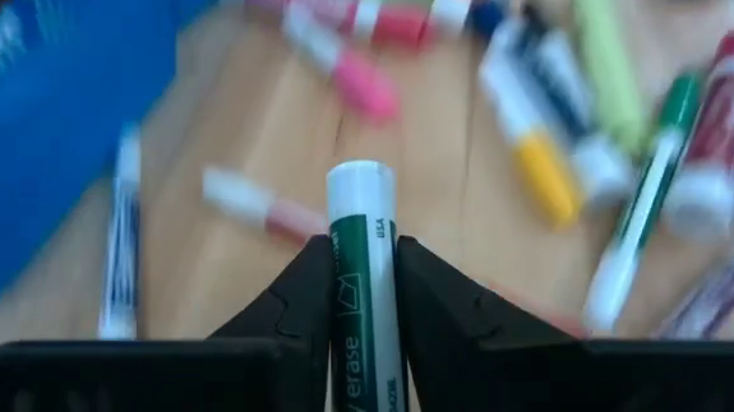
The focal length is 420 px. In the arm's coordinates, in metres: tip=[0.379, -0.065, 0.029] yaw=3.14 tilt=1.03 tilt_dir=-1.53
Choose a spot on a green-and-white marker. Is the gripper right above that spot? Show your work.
Green-and-white marker: at (361, 246)
Going straight down, the gripper lands at: (366, 258)
Offset right in the image ~ -0.001 m
Offset up in the image ~ -0.006 m (measured parallel to the ground, though from here the point appears above the landing spot)
Image right, in the arm's axes = (cos(yaw), sin(yaw)) = (cos(3.14), sin(3.14)) = (-1.000, 0.002)
Image up, in the arm's axes = (-sin(yaw), cos(yaw)) = (-0.002, -1.000)
Move = offset right * image right + offset up * image up = -0.001 * (-1.000, 0.002) + (-0.006) * (-0.002, -1.000) = (0.001, 0.006) m
New position = tip + move = (0.379, -0.065) + (0.001, 0.006) = (0.380, -0.059) m
Distance to move = sqrt(0.001**2 + 0.006**2) = 0.006 m
Lined up (within 0.02 m)? 0.006 < 0.02, so yes
